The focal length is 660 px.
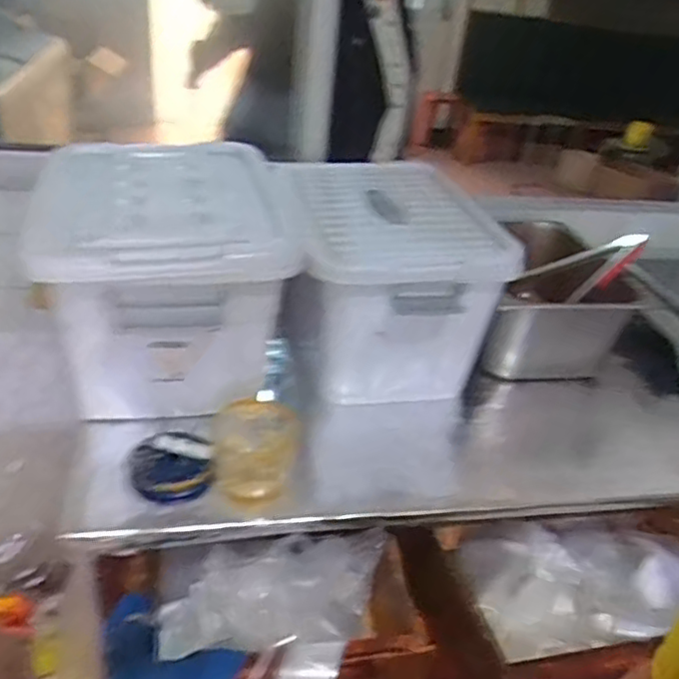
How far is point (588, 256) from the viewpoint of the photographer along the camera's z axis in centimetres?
118.0

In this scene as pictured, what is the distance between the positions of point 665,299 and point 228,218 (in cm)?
80.9

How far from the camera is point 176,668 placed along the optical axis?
0.646 m

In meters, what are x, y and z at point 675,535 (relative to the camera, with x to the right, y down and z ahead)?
(0.484, 0.282, 0.943)

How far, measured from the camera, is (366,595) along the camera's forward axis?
32.61 inches

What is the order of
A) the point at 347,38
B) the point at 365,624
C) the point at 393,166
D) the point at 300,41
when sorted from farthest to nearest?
the point at 347,38, the point at 393,166, the point at 300,41, the point at 365,624

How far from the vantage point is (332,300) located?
0.814 metres

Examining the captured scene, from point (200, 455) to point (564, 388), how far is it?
0.632 metres

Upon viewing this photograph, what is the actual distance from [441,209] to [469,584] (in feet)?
1.752

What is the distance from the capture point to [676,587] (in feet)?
2.776

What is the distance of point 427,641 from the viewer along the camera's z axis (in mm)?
682

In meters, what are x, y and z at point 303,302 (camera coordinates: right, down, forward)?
(-0.046, -0.047, 0.830)

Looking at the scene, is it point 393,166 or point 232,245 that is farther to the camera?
point 393,166

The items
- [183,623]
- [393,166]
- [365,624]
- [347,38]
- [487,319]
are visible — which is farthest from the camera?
[347,38]

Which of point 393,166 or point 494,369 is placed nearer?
point 494,369

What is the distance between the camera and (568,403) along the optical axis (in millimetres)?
1083

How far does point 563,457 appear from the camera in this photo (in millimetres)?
1033

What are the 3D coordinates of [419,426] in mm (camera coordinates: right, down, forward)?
(117, 127, 950)

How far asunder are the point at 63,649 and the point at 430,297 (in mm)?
660

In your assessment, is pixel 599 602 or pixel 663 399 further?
pixel 663 399

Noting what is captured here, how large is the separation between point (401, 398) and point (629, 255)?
0.558 m

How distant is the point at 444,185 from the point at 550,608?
0.655m

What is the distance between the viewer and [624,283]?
3.898ft
